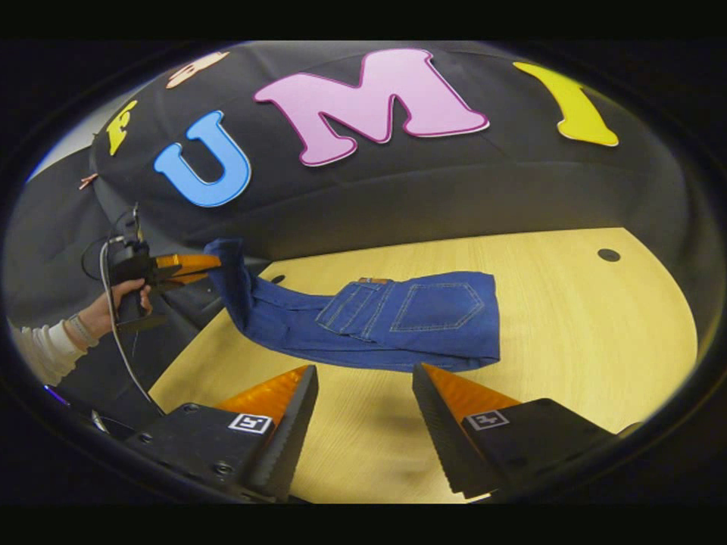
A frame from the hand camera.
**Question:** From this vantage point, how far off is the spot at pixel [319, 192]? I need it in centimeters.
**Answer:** I'd estimate 47.1 centimeters.

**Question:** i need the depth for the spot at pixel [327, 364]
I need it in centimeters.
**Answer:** Close to 34.8 centimeters.

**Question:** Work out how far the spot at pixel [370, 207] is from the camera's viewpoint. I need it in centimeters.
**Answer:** 48.0 centimeters.

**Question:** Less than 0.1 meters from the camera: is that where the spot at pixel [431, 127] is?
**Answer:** nope

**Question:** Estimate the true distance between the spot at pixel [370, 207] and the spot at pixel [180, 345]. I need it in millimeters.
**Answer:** About 776 millimeters apart.

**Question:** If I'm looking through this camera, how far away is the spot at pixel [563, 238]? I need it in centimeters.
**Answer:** It's about 37.1 centimeters away.

